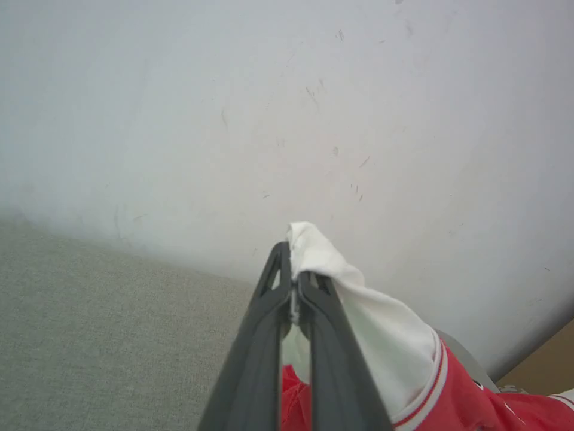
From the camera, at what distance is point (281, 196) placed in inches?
22.33

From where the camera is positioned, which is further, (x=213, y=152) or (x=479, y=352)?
(x=479, y=352)

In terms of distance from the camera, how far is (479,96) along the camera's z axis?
0.51 metres

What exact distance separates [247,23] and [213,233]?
36.7cm

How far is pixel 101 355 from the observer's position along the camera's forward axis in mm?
292

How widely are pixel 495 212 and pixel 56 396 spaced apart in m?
0.81

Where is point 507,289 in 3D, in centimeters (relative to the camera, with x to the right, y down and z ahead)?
(64.3, 21.7, 81.9)

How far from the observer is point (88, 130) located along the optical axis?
1.526ft

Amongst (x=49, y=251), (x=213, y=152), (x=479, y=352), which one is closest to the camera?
(x=49, y=251)

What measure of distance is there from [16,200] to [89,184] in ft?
0.42

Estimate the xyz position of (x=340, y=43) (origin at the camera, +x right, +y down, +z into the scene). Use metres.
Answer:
(0.082, -0.266, 0.443)

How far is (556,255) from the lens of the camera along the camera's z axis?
777mm

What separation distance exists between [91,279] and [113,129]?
9.44 inches

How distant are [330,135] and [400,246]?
0.32 metres

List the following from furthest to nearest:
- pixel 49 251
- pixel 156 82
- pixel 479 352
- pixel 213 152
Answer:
pixel 479 352 → pixel 213 152 → pixel 156 82 → pixel 49 251

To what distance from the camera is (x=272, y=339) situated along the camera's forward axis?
0.218 feet

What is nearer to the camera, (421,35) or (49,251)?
(49,251)

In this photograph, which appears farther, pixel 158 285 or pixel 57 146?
pixel 57 146

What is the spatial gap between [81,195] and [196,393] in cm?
40.2

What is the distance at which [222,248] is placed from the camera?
0.61m

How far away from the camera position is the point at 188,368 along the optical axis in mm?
318

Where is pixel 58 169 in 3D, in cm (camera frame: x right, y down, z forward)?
(-37.2, -7.5, 49.1)

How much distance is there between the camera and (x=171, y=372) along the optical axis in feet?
1.00
